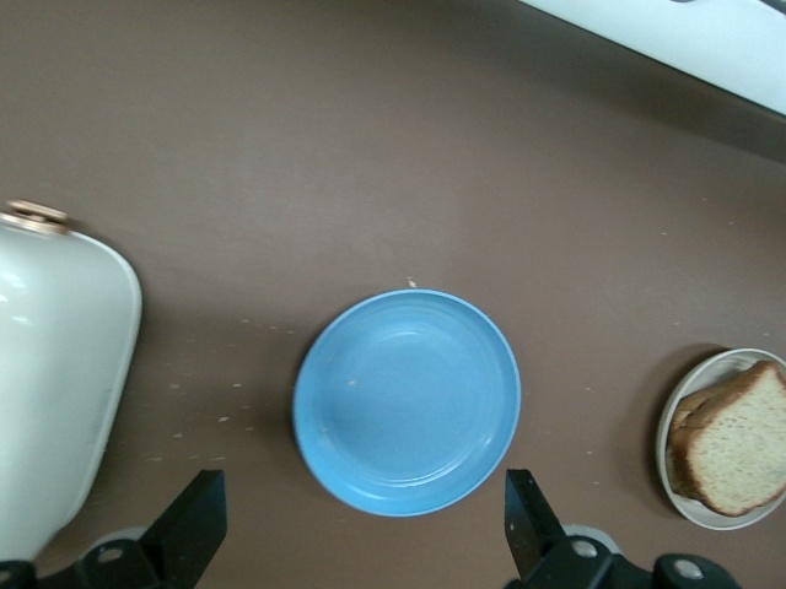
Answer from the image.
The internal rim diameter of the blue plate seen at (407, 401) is 19.0 cm.
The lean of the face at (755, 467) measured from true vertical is 80°.
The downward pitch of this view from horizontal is 75°.
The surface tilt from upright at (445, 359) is 86°.
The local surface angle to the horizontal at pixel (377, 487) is 24°.
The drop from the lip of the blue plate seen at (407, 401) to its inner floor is 2.0 cm.
